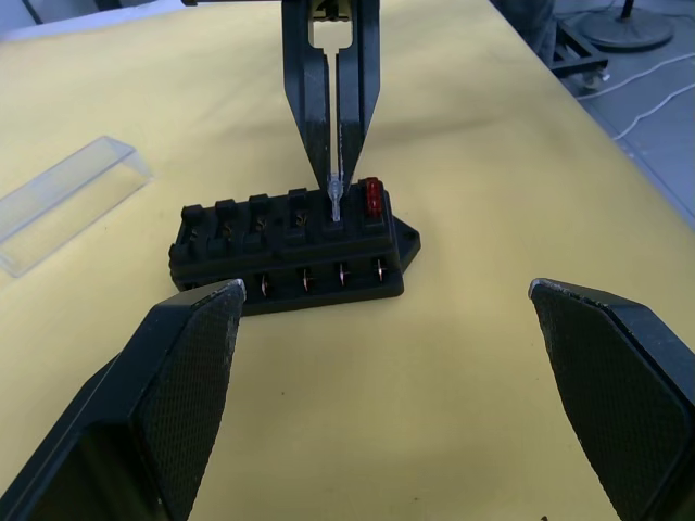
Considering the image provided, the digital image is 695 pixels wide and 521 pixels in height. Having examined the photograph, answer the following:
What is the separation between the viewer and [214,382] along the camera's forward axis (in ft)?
0.269

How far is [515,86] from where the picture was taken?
0.835ft

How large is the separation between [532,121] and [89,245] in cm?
24.1

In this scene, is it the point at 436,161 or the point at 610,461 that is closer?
the point at 610,461

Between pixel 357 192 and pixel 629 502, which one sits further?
pixel 357 192

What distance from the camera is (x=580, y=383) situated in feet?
0.269

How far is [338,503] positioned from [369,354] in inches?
1.91

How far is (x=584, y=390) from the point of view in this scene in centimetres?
8.1

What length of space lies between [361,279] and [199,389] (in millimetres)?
97

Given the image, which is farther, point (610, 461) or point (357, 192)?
point (357, 192)

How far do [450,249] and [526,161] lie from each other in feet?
0.225

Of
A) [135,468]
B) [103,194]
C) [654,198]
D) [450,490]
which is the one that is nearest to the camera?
[135,468]

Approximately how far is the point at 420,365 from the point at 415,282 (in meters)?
0.036

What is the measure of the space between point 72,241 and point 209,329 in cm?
18.3

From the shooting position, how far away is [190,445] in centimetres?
7.0

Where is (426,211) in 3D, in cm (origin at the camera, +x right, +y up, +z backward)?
(3.6, 2.0, -19.3)

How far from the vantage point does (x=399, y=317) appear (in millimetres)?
158

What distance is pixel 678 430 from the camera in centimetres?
5.8

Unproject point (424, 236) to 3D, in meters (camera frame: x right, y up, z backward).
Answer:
(0.033, 0.009, -0.183)

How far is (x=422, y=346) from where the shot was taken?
0.148 metres

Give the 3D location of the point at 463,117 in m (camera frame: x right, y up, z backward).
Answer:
(0.065, 0.077, -0.239)

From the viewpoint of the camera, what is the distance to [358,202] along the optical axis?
166 millimetres

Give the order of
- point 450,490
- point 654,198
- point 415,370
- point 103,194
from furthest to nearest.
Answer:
point 103,194 → point 654,198 → point 415,370 → point 450,490
